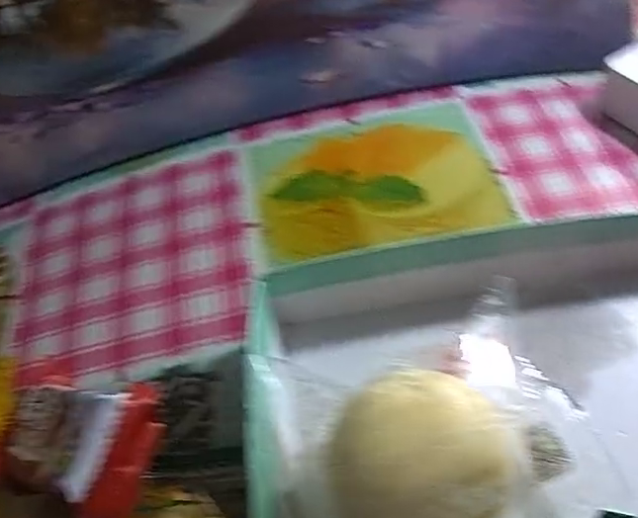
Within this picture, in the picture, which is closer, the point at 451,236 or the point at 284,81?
the point at 451,236

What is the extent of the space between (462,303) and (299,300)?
0.062 m

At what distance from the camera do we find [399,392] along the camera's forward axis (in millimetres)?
168

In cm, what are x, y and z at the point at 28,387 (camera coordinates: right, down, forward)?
(-12.4, 5.0, 23.4)

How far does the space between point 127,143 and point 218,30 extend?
8.2 centimetres

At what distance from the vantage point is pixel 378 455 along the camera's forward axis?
159 mm

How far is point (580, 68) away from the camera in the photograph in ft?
1.040

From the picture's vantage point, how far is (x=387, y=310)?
230 mm

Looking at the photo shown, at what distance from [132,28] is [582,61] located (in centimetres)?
24.1

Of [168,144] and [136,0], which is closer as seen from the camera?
[136,0]

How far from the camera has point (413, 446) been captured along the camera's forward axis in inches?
6.22

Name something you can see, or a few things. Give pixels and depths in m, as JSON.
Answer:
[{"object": "round bun", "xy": [418, 464], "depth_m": 0.156}, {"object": "red-and-white packet", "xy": [96, 455], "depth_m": 0.173}]

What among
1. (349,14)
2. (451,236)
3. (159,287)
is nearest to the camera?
(451,236)

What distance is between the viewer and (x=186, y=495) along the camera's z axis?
182 millimetres

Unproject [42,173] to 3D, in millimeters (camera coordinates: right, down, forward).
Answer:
(-158, -57, 328)

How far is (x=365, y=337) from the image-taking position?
22.7 centimetres

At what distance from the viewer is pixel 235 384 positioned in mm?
228

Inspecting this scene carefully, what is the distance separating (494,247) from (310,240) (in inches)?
3.29
